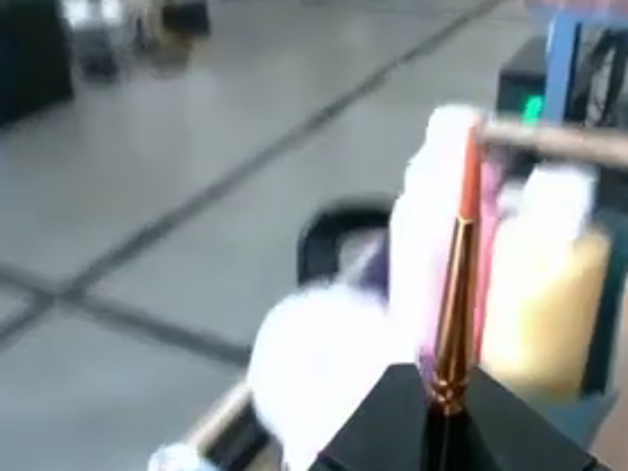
**Camera distance of the spot at pixel (x=207, y=300)?
Options: 4.7 feet | 6.9 feet | 10.3 feet**
6.9 feet

**Where along the depth axis is the spot at pixel (x=261, y=431), counting from the camera?
Options: 1.3 feet | 0.7 feet**
1.3 feet

**Tell me if the spot at pixel (x=382, y=14) is nearer to the camera than 20 feet.
Options: Yes | No**
Yes

**Work out how far the spot at pixel (x=236, y=207) is from the spot at pixel (x=382, y=14).
Options: 6.2 feet | 4.3 feet | 13.3 feet | 9.1 feet**
9.1 feet

**Estimate how far from the lens the spot at pixel (x=329, y=118) is.
Options: 5.7 feet | 11.0 feet**
11.0 feet

**Please estimate how far the spot at pixel (x=207, y=300) lies from the spot at pixel (x=572, y=243).
Options: 6.1 feet | 4.0 feet | 2.6 feet | 1.7 feet**
6.1 feet

**Please tell me the depth of the spot at pixel (x=100, y=173) as seen from the camera.
Options: 15.7 feet | 25.4 feet | 41.3 feet | 9.6 feet**
9.6 feet

**The spot at pixel (x=572, y=243) vs the spot at pixel (x=236, y=207): is the first one nearer the camera?
Options: No | Yes**
Yes

